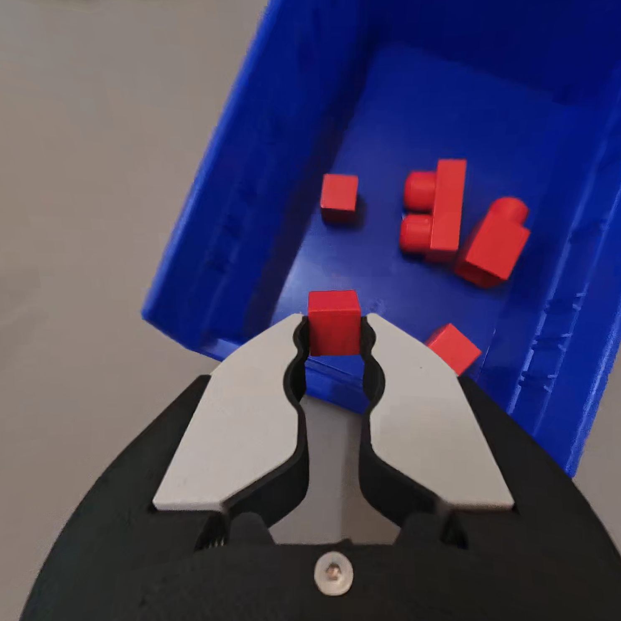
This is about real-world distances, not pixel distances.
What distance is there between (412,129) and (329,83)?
7.2cm

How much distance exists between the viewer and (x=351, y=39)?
10.93 inches

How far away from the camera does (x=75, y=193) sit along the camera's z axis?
298 millimetres

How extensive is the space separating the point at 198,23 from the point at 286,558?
38.7cm

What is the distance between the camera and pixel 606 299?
0.15m

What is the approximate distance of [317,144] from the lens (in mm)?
282

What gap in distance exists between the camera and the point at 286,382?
0.301 feet

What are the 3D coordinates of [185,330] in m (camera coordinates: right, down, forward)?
(-0.072, 0.014, 0.200)

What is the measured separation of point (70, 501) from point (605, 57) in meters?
0.50

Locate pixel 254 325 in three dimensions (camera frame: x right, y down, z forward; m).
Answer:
(-0.043, 0.015, 0.267)

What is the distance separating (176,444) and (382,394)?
0.05 m

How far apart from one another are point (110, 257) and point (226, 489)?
275 mm

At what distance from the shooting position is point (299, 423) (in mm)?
78

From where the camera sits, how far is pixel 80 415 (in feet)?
0.89

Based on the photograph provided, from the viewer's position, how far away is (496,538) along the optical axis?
0.172ft

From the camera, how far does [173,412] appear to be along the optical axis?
83 mm

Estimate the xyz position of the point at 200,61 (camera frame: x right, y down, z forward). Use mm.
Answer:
(-89, -201, 304)

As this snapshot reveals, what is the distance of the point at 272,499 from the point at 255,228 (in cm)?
19.7
